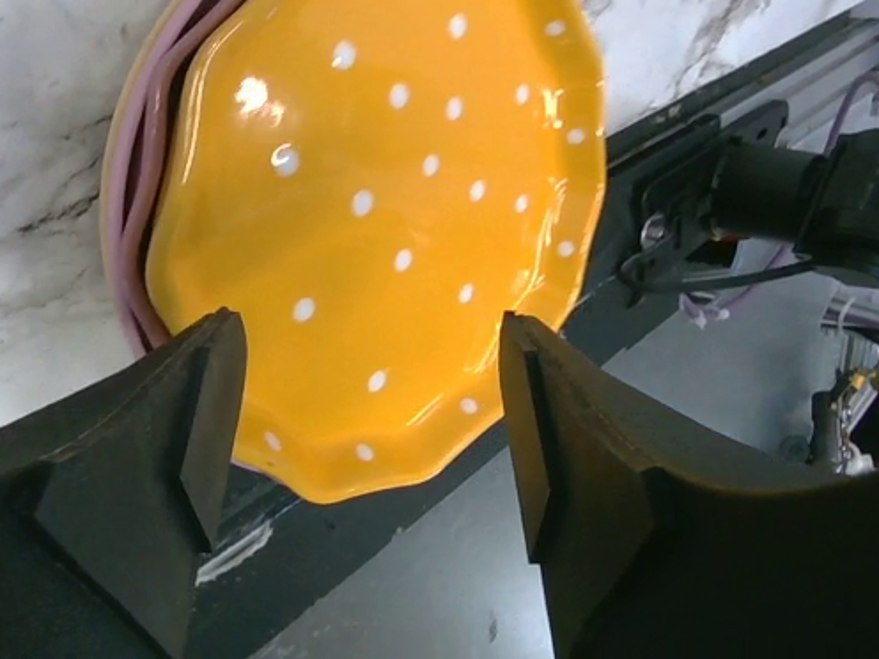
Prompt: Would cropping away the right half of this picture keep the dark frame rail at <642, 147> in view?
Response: no

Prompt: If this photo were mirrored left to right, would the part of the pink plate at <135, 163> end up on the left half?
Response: no

